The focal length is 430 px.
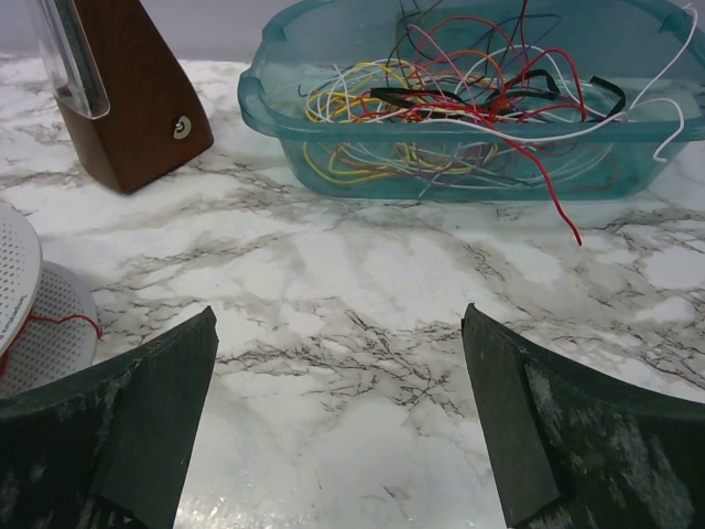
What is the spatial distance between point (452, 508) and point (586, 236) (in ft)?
0.718

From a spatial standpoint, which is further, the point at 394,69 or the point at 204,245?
the point at 394,69

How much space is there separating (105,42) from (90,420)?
336mm

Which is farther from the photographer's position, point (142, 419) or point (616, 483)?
point (142, 419)

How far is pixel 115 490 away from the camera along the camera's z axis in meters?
0.087

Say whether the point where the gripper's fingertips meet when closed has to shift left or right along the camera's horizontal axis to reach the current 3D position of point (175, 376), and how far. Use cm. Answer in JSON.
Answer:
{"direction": "left", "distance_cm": 4.2}

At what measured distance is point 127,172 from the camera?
1.202 ft

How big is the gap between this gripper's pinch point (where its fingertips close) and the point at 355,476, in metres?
0.118

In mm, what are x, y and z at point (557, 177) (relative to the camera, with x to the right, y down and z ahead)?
(151, -66, 322)

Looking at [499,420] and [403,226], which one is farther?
[403,226]

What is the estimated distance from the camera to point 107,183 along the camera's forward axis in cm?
37.9

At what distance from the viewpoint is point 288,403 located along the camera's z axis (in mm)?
253

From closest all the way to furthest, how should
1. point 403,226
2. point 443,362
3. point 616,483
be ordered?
1. point 616,483
2. point 443,362
3. point 403,226

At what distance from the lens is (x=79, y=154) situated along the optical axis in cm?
38.9

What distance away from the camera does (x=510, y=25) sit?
1.412ft

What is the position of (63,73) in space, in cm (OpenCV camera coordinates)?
(-23.4, -15.5, 34.3)

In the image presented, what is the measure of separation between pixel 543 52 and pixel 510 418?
0.441 metres

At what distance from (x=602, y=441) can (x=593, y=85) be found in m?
0.475

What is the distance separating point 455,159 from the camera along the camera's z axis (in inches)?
12.34

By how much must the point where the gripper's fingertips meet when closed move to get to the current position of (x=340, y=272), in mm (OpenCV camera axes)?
(-4, -15, 164)

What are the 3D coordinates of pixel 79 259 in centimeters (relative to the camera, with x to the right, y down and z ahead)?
(-21.6, -0.6, 33.5)

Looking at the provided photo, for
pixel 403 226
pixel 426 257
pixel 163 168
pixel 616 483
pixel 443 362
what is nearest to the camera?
pixel 616 483

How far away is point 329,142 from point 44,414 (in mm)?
243

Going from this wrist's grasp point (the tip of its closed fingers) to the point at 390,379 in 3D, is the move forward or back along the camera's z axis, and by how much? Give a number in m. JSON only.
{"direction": "forward", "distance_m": 0.110}

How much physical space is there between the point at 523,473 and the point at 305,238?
0.853 ft

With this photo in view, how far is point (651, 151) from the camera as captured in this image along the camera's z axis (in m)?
0.289

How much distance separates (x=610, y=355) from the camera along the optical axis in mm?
260
